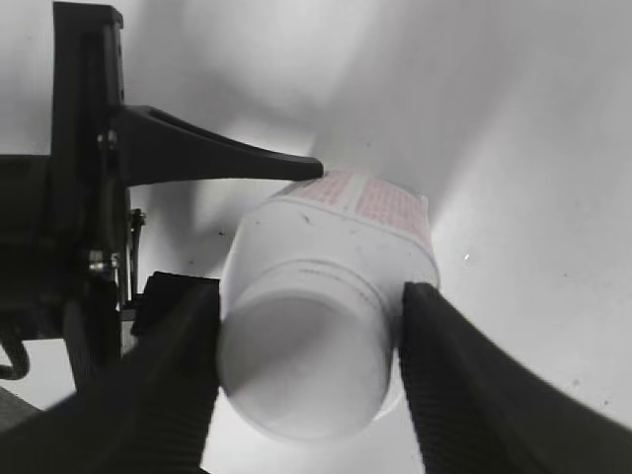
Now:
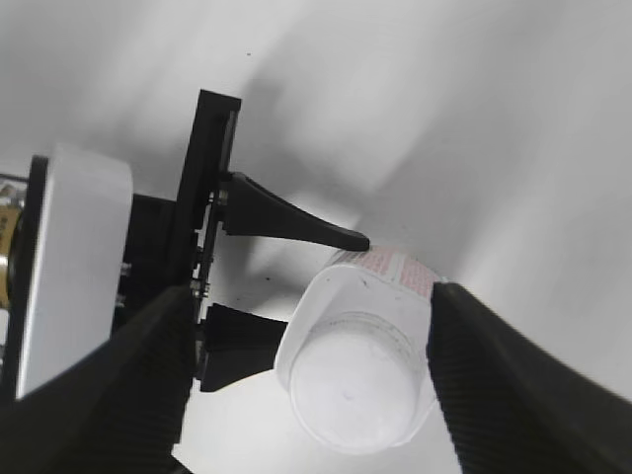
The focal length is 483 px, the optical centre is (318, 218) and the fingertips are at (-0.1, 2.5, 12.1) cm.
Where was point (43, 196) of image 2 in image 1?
out of view
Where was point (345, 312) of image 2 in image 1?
[283, 262]
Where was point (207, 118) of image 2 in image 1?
[73, 42]
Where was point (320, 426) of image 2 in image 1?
[264, 416]
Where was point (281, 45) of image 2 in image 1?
out of view
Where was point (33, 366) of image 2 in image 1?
out of view
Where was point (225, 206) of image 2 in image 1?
[117, 150]
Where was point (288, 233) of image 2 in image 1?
[215, 171]
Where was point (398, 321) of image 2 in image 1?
[356, 263]
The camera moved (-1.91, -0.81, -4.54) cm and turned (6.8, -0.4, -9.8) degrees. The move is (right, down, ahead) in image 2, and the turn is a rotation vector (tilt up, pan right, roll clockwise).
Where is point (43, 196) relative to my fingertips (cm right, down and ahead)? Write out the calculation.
Match in image 1: out of view, so can't triangulate
Depth ≈ 12.5 cm
Right of the camera = (x − centre x) × depth / focal length = (43 − 318) × 12.5 / 483 = -7.1 cm
Down from the camera = (y − centre y) × depth / focal length = (196 − 218) × 12.5 / 483 = -0.6 cm
Offset = (right, down, depth) − fingertips = (-7.1, -0.6, 12.5) − (-0.1, 2.5, 12.1) = (-7.0, -3.1, 0.4) cm
Between the fingers? no
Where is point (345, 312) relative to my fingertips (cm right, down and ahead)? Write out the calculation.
Match in image 1: (283, 262)
Lens distortion: small
With the camera's turn undone = (283, 262) rotated by (-6.8, 0.4, 9.8) degrees = (274, 314)
Parallax in x = 274 − 345 = -71 px
Pixels from centre = 274 − 318 = -44 px
Depth = (focal length × move right − pixels from centre × move ahead) / parallax = (483 × (-1.91) − (-44) × (-4.54)) / (-71) = (-922.53 − 199.76) / (-71) = -1122.29 / (-71) = 15.8 cm
Right of the camera = (x − centre x) × depth / focal length = (345 − 318) × 15.8 / 483 = 0.9 cm
Down from the camera = (y − centre y) × depth / focal length = (312 − 218) × 15.8 / 483 = 3.1 cm
Offset = (right, down, depth) − fingertips = (0.9, 3.1, 15.8) − (-0.1, 2.5, 12.1) = (1.0, 0.6, 3.7) cm
Between the fingers? no
